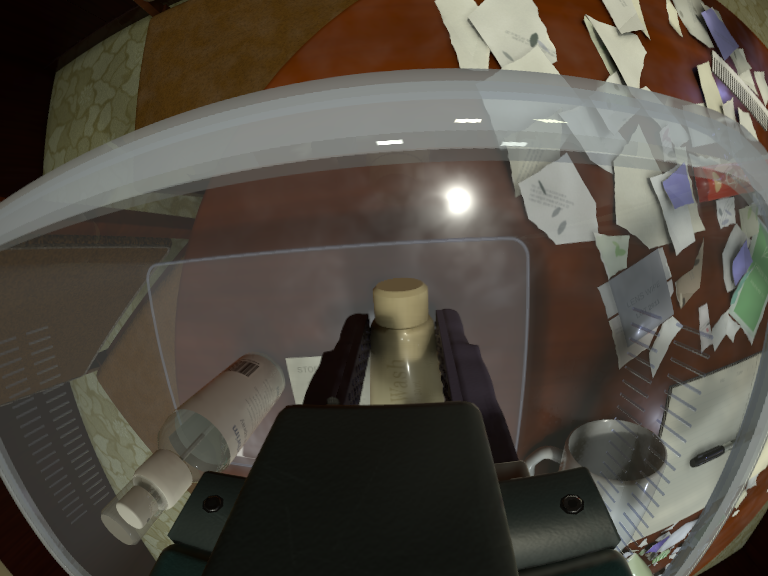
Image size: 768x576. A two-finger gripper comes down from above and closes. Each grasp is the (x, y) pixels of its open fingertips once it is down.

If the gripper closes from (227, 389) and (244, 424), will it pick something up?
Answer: No

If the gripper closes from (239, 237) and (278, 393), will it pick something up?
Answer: No

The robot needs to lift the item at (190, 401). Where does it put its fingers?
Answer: [[199, 363], [274, 438]]

